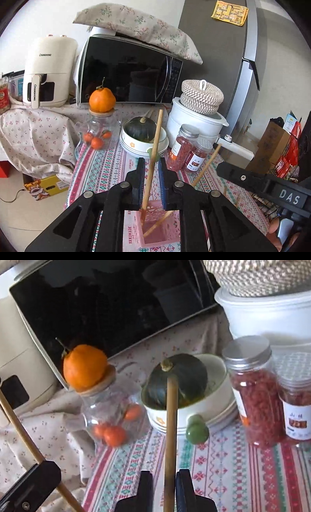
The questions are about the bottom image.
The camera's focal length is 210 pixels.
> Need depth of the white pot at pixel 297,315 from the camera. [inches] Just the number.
10
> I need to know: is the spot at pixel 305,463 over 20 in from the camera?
No
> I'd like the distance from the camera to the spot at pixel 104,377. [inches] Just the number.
17
